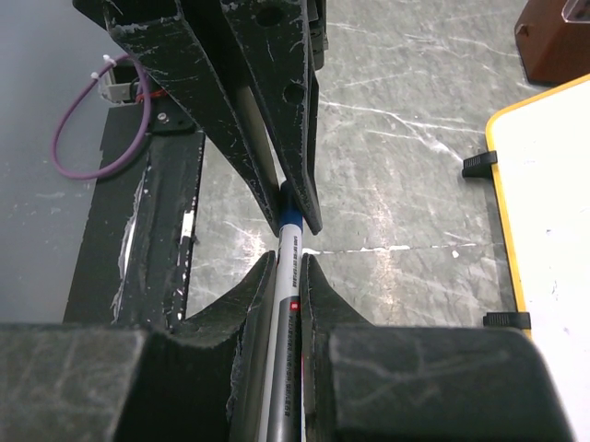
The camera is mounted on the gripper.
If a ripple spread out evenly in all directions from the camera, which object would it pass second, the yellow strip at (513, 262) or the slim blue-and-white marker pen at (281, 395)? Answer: the yellow strip
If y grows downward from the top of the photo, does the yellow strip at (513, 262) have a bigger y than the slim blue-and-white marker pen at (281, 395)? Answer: no
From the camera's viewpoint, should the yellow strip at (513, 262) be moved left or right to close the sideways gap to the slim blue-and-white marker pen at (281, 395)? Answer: left
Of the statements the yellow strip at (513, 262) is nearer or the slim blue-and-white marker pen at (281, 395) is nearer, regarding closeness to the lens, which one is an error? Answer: the yellow strip is nearer
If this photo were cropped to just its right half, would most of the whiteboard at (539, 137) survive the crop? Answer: yes
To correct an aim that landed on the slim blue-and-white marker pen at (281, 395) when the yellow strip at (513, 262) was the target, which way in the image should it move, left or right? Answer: right
